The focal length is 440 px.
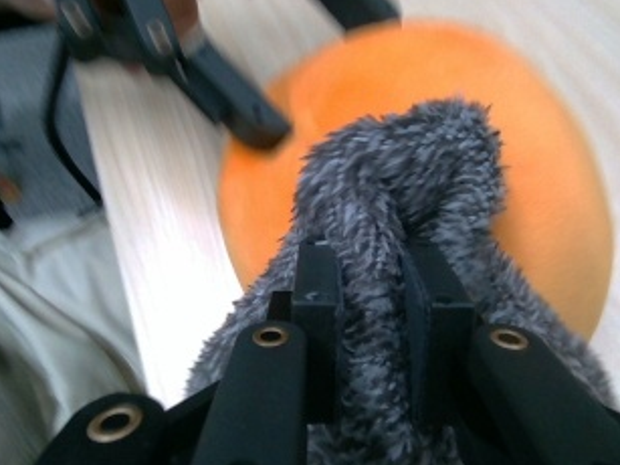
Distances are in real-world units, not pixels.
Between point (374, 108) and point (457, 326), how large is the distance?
7.2 centimetres

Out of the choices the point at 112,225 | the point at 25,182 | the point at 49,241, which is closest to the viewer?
the point at 112,225

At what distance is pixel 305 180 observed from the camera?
104 millimetres

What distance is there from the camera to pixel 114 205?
238 millimetres

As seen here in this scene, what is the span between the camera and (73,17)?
125 mm

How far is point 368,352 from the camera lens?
82mm

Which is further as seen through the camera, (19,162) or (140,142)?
(19,162)

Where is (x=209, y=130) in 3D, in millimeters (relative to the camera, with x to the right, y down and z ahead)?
(-58, -59, 256)

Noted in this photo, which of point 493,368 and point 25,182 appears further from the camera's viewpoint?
point 25,182

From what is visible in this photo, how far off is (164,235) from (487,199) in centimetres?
17.0

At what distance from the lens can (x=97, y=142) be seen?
0.262 meters

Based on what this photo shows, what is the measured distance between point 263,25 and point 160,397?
9.39 inches

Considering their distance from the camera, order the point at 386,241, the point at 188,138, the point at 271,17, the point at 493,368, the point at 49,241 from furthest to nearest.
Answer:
the point at 49,241, the point at 271,17, the point at 188,138, the point at 386,241, the point at 493,368

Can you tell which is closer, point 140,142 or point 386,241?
point 386,241

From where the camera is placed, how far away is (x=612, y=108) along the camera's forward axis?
23.0 cm

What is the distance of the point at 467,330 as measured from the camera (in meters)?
0.072

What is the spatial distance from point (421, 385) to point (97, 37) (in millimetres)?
129

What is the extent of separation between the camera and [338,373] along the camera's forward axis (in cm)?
7.7

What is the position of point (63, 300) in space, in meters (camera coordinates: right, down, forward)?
(-0.177, 0.049, 0.318)

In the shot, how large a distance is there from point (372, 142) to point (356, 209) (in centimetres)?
1.6

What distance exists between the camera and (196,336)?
0.645 feet

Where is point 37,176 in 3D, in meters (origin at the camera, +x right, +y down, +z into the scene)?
(-0.708, -0.144, 1.152)
